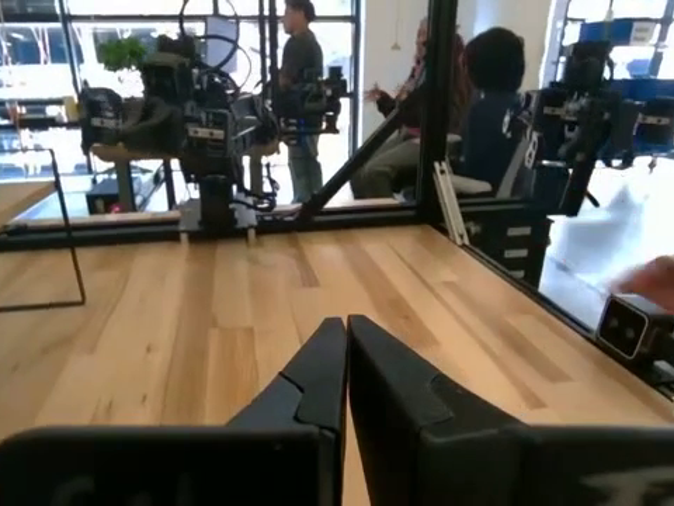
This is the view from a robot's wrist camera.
<question>The point at (596, 328) and the point at (45, 28): distance? Use centimeters. No need to be exact. Answer in a sentence.</question>
<answer>The segment joining the point at (596, 328) and the point at (45, 28) has a length of 424 cm.</answer>
<question>camera to the point at (55, 33) distance pls
Use centimeters. No need to be exact. Tell me briefly.</question>
<answer>The depth of the point at (55, 33) is 338 cm.</answer>
<question>Which is nearer in depth, the point at (619, 238) or the point at (90, 312)? Answer in a sentence.</question>
<answer>The nearer to the camera, of the point at (619, 238) and the point at (90, 312), is the point at (90, 312).</answer>
